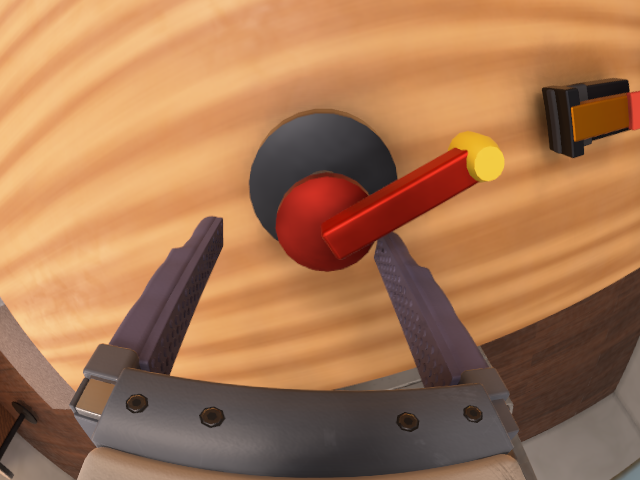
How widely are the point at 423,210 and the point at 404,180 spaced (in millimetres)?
14

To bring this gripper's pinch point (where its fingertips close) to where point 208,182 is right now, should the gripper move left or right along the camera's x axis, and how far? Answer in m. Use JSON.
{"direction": "left", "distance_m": 0.073}

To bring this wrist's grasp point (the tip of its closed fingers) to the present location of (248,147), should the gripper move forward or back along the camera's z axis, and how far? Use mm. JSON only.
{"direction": "forward", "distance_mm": 49}

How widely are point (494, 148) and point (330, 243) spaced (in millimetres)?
75

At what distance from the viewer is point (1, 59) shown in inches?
6.36

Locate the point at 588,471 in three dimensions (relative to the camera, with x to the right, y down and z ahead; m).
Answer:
(2.020, 1.742, 1.368)

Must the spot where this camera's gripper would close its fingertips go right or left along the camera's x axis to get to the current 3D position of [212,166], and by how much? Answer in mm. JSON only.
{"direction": "left", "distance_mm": 68}

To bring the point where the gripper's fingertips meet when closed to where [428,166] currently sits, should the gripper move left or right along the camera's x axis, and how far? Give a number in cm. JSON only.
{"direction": "right", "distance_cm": 5.3}

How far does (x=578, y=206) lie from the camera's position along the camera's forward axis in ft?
0.782

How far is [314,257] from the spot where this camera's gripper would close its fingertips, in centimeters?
2.1

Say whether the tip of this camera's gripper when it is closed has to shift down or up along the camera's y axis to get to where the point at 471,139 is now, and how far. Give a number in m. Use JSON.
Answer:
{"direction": "up", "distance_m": 0.038}

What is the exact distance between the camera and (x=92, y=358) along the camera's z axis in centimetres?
6.3

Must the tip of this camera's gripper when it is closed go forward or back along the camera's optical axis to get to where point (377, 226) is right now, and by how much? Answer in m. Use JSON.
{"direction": "back", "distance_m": 0.043}

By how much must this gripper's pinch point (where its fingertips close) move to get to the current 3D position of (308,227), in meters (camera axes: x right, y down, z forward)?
(0.005, -0.005, -0.024)

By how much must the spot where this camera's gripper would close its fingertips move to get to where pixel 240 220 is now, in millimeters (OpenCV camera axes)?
(-51, -14, 73)

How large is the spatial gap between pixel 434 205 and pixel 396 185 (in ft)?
0.056

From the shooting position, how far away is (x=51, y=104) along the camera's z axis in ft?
0.622

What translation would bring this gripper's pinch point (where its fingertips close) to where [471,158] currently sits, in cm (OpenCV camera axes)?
(6.7, -3.0, -5.7)

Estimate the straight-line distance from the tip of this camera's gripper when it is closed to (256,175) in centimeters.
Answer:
5.7

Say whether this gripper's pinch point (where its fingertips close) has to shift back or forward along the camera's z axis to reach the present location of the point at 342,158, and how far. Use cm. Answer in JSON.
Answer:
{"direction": "forward", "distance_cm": 2.4}
